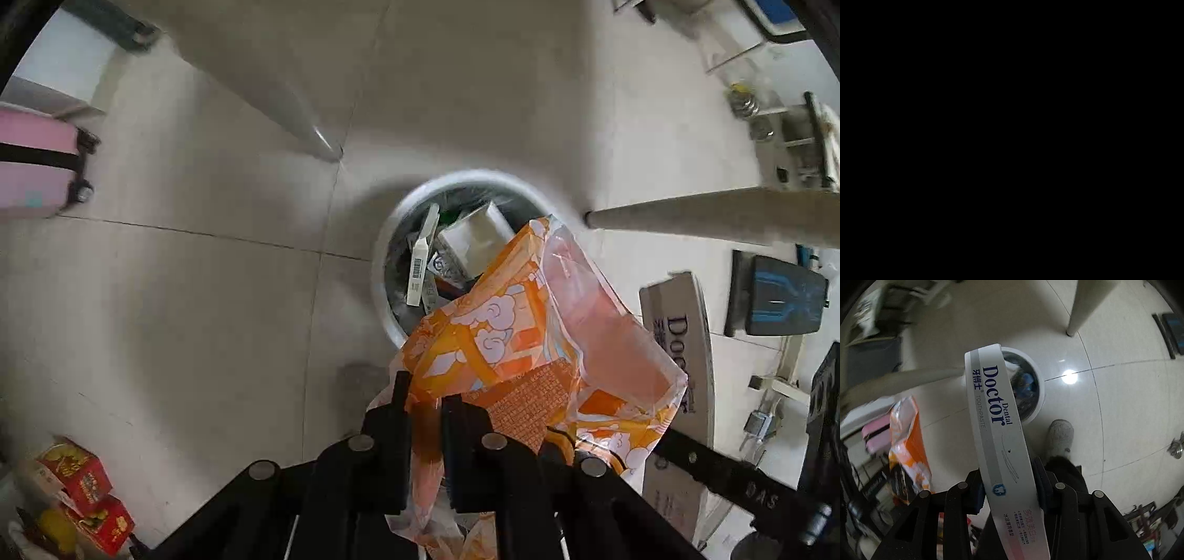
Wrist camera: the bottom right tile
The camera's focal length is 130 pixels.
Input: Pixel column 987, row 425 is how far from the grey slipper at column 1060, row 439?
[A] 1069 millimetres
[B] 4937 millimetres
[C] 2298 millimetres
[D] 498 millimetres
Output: D
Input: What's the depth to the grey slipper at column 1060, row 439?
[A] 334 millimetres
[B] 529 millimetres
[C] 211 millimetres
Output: B
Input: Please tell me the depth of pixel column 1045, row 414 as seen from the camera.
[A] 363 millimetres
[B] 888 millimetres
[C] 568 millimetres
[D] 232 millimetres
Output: C
